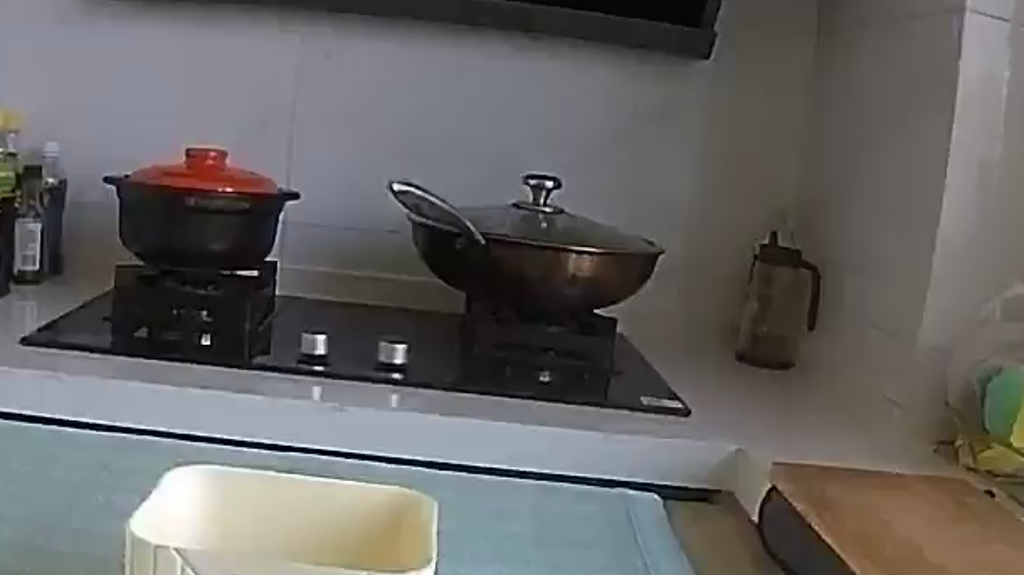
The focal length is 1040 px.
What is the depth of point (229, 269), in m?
1.27
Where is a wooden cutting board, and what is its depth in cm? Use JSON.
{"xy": [939, 545], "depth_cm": 74.0}
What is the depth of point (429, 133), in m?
1.52
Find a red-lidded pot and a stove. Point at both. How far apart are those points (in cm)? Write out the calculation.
Red-lidded pot: pixel (200, 212), depth ≈ 121.7 cm
Stove: pixel (219, 318), depth ≈ 124.5 cm
Gap across the image ≈ 12.8 cm
Depth gap = 124.5 - 121.7 = 2.8 cm
Distance = sqrt(gap across the image^2 + depth gap^2) = sqrt(12.8^2 + 2.8^2) = 13.1 cm
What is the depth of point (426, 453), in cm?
103.1
